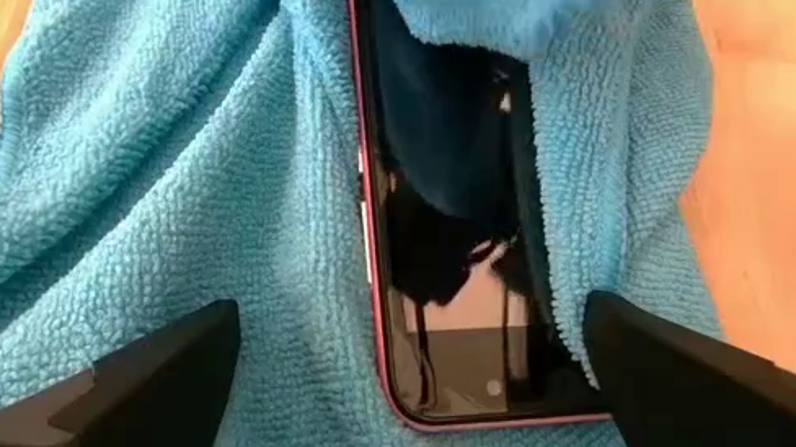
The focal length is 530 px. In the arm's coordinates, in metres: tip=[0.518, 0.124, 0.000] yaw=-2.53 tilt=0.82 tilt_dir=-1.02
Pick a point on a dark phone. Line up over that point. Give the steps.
Dark phone: pixel (451, 258)
Spot straight below the gripper: (413, 322)
Gap right in the image ~ 0.008 m
Gap up in the image ~ 0.013 m
Image right, in the arm's axes = (cos(yaw), sin(yaw)) = (cos(-2.53), sin(-2.53)) = (-0.819, -0.574)
Image up, in the arm's axes = (-sin(yaw), cos(yaw)) = (0.574, -0.819)
Move = gap right * image right + gap up * image up = 0.008 * (-0.819, -0.574) + 0.013 * (0.574, -0.819) = (0.001, -0.015) m
Target = tip + move = (0.518, 0.124) + (0.001, -0.015) = (0.519, 0.109) m
Length of the move = sqrt(0.001**2 + (-0.015)**2) = 0.015 m
Lined up to begin with (within 0.02 m)? 0.015 < 0.02, so yes
